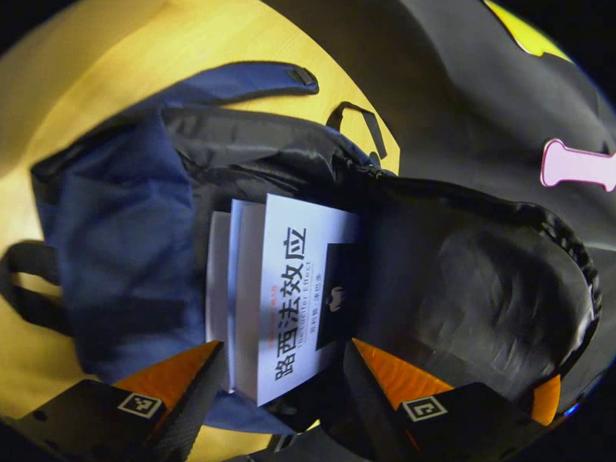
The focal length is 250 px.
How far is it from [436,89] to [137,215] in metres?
0.464

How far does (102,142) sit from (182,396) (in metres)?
0.160

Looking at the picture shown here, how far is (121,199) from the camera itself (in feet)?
0.372

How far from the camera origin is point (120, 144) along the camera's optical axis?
106 millimetres

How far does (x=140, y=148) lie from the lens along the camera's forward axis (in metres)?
0.112

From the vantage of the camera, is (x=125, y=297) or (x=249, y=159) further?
(x=249, y=159)

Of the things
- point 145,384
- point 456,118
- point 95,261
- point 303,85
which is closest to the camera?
point 145,384

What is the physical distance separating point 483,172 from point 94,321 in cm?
72.2

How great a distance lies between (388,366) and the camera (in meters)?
0.096

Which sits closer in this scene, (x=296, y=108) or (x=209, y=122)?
(x=209, y=122)

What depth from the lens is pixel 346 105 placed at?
13.80 inches

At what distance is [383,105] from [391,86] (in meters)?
0.066

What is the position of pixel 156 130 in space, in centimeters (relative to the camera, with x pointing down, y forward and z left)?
(-7.1, 11.5, 8.9)

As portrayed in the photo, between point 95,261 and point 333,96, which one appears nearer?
point 95,261

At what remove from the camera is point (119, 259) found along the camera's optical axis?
0.373 ft

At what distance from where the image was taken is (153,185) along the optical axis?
0.129 meters

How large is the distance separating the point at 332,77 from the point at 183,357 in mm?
431

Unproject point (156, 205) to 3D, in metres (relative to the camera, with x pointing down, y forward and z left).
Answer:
(-0.020, 0.132, 0.095)

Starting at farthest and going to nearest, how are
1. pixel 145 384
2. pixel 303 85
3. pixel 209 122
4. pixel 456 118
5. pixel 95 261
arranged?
1. pixel 456 118
2. pixel 303 85
3. pixel 209 122
4. pixel 95 261
5. pixel 145 384

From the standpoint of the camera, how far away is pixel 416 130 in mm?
462

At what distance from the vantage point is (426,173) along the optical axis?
22.59 inches

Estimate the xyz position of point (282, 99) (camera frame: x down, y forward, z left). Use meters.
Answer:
(-0.174, 0.244, 0.026)
